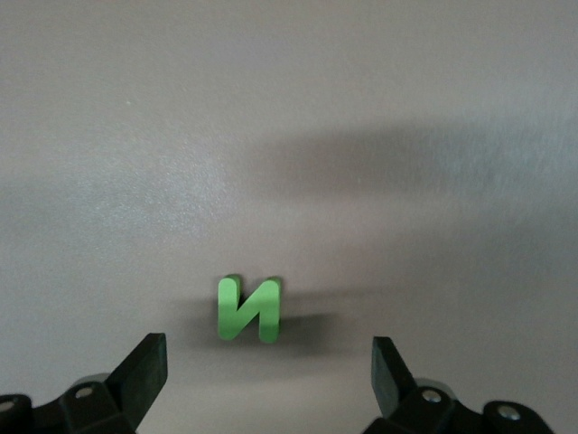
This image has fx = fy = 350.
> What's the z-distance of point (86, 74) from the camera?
16.7 centimeters, roughly.
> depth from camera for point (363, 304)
Roughly 17.6 centimeters.
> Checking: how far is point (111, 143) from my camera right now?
Its depth is about 17.0 centimeters.
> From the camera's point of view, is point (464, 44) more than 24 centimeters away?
no
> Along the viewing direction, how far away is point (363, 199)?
The depth is 16.9 centimeters.
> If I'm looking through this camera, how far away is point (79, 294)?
It's about 18.1 centimeters away.
